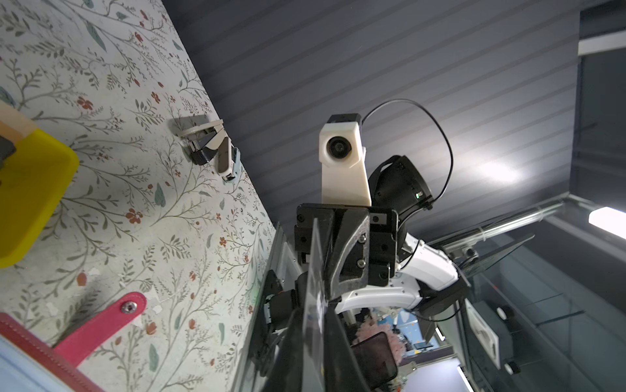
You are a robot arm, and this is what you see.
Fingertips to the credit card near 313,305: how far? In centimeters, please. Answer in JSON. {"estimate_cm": 1.2}
